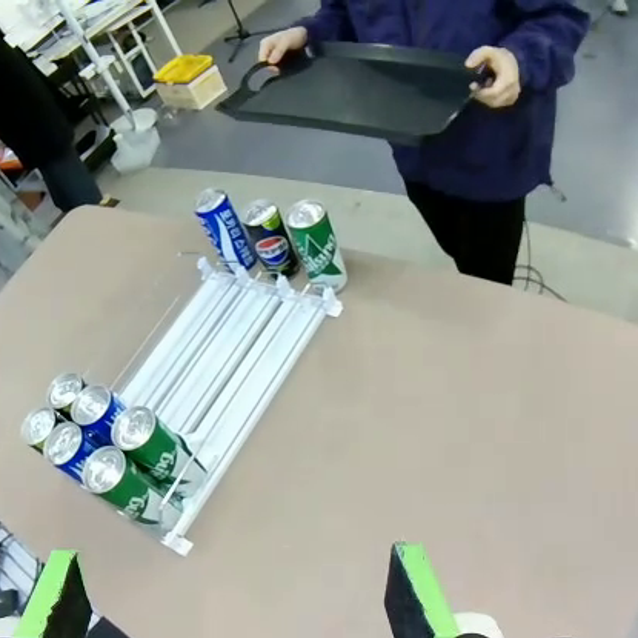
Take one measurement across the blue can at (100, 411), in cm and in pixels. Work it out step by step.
Physical size ≈ 4.7 cm
Endpoints: (86, 429), (113, 395)
Apparent size = sqrt((113 - 86)^2 + (429 - 395)^2) = 43 px
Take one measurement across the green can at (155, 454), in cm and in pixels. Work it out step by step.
Physical size ≈ 5.3 cm
Endpoints: (142, 469), (175, 434)
Apparent size = sqrt((175 - 142)^2 + (469 - 434)^2) = 48 px
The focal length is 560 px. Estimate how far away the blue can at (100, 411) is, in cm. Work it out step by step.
Depth = focal length * physical size / apparent size = 560 * 4.7 / 43 = 61.2 cm
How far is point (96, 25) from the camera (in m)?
2.614
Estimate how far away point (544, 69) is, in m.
0.612
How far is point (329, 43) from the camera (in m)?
0.817
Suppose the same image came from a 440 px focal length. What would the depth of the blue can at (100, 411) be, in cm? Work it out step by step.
Depth = focal length * physical size / apparent size = 440 * 4.7 / 43 = 48.1 cm
